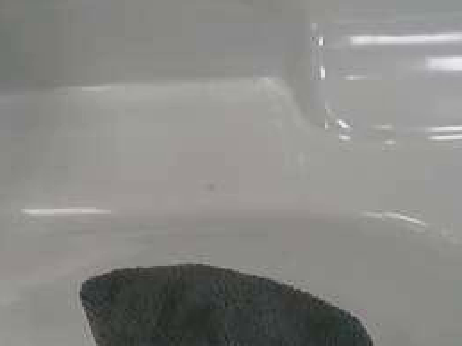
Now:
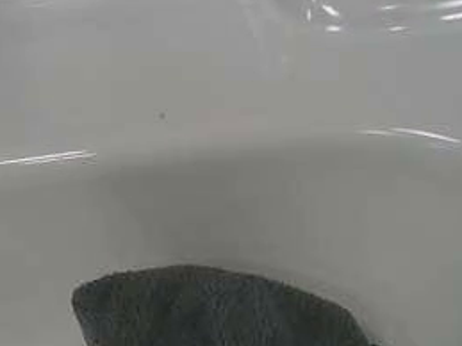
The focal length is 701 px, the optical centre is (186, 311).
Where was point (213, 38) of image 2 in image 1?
[251, 135]
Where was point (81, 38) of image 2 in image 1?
[148, 124]
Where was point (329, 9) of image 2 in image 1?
[342, 123]
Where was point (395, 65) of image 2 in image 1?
[388, 168]
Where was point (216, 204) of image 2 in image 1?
[243, 259]
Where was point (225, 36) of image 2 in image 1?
[260, 135]
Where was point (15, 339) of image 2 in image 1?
out of view
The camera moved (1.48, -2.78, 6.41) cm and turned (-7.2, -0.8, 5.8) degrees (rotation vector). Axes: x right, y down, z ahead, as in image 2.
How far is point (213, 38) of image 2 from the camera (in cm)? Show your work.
Match in image 1: (251, 135)
Lens distortion: small
With the camera's turn undone = (251, 135) rotated by (7.2, 0.8, -5.8) degrees = (240, 31)
Parallax in x = 240 - 213 = 27 px
Pixels from centre = 240 - 186 = 54 px
Depth = (focal length * move right - pixels from centre * move ahead) / parallax = (701 * 1.48 - 54 * 6.41) / 27 = (1037.48 - 346.14) / 27 = 691.34 / 27 = 25.6 cm
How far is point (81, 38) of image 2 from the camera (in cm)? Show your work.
Match in image 1: (148, 124)
Lens distortion: small
With the camera's turn undone = (148, 124) rotated by (7.2, 0.8, -5.8) degrees = (132, 31)
Parallax in x = 132 - 81 = 51 px
Pixels from centre = 132 - 186 = -54 px
Depth = (focal length * move right - pixels from centre * move ahead) / parallax = (701 * 1.48 - (-54) * 6.41) / 51 = (1037.48 - (-346.14)) / 51 = 1383.62 / 51 = 27.1 cm
